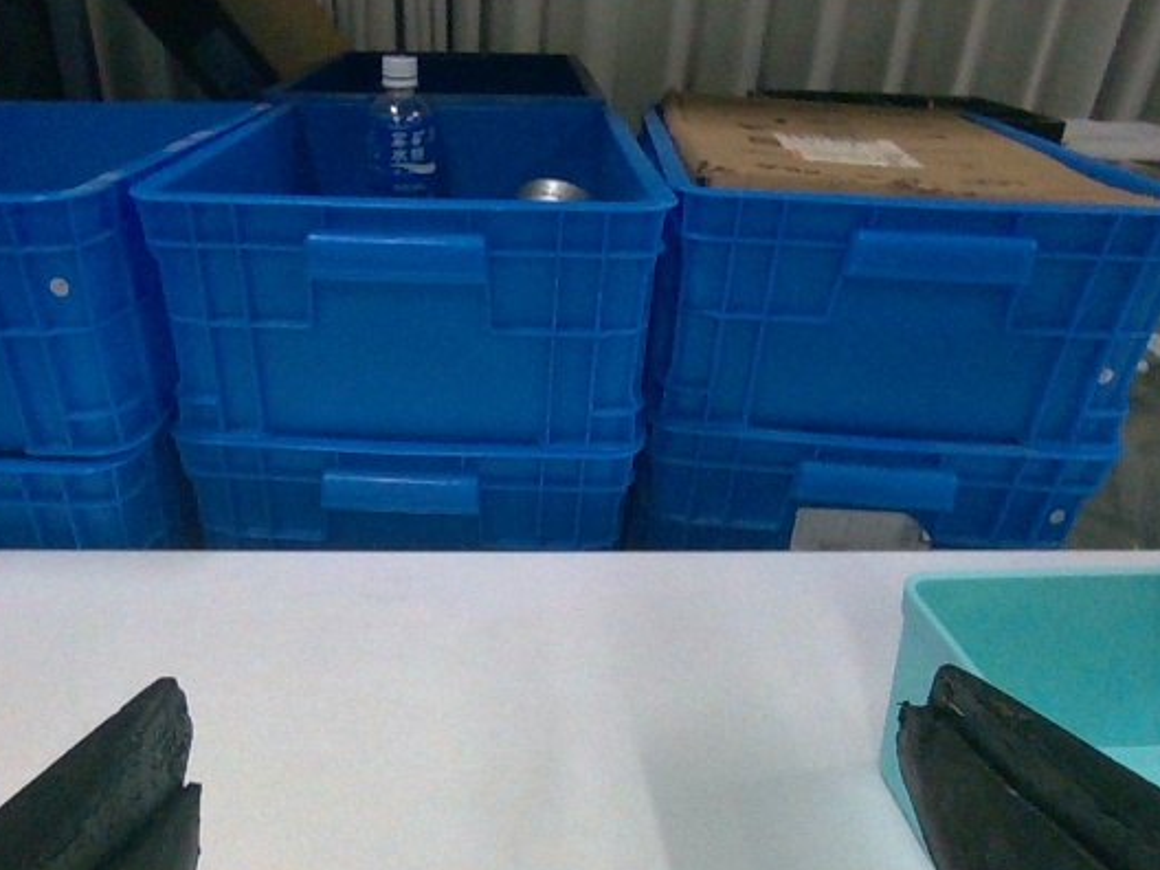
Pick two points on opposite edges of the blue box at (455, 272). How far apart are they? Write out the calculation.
True span ~ 29.0 cm
Edge pixels: (163, 272), (651, 272)
Span in pixels = 651 - 163 = 488 px
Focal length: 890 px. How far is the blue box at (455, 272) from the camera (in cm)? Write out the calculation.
Distance = focal length * true span / span in pixels = 890 * 29.0 / 488 = 52.9 cm
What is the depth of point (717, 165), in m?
0.575
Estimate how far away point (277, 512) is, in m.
0.615
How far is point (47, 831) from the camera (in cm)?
7.4
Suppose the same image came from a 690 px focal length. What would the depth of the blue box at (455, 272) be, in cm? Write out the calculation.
Distance = focal length * true span / span in pixels = 690 * 29.0 / 488 = 41.0 cm
